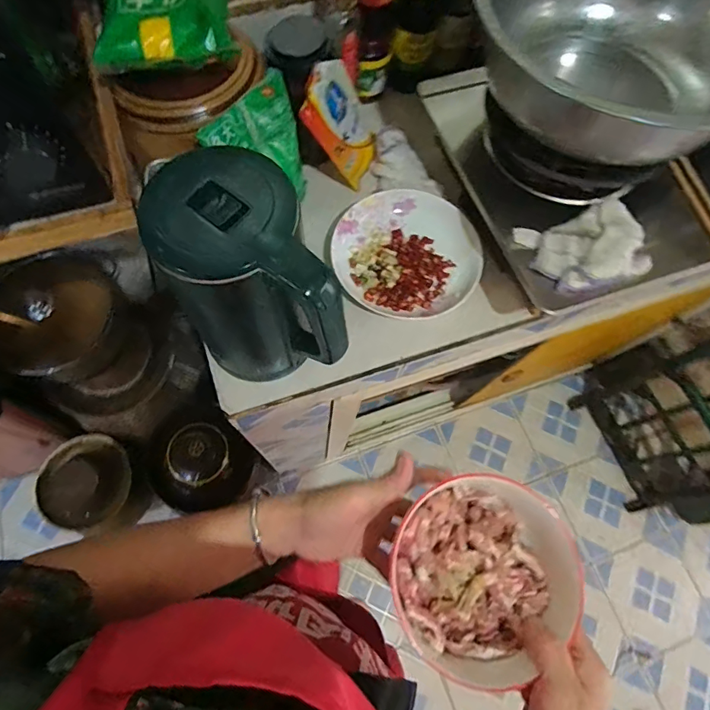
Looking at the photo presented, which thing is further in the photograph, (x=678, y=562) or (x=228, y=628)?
(x=678, y=562)

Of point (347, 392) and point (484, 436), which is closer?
point (347, 392)

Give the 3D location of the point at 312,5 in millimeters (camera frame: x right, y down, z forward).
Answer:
(-60, -492, 631)

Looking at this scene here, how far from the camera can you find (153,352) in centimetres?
99.6

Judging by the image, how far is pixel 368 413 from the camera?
133.5 cm

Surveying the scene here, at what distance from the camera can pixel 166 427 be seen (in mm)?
1067

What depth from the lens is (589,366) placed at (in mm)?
1391

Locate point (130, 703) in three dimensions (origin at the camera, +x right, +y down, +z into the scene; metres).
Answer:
(-0.099, 0.154, 0.196)

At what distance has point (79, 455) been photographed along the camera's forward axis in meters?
1.034

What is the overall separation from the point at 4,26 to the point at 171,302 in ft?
2.363

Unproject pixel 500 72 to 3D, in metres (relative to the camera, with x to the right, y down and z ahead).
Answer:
(0.160, -0.314, 0.510)

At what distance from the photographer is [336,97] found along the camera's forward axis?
588 millimetres

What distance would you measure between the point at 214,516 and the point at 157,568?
2.14 inches

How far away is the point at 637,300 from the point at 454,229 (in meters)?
0.334

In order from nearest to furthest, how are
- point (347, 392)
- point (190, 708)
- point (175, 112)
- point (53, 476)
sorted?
1. point (190, 708)
2. point (175, 112)
3. point (347, 392)
4. point (53, 476)

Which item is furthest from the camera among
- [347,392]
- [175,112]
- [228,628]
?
[347,392]

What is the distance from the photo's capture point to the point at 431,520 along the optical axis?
0.385m

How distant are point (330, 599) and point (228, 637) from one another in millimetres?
310

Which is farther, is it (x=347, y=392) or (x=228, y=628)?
(x=347, y=392)

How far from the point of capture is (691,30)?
515mm

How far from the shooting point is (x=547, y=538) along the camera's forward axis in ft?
1.284

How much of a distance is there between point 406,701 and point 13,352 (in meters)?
0.953

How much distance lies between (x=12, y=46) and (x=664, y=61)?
2.192ft
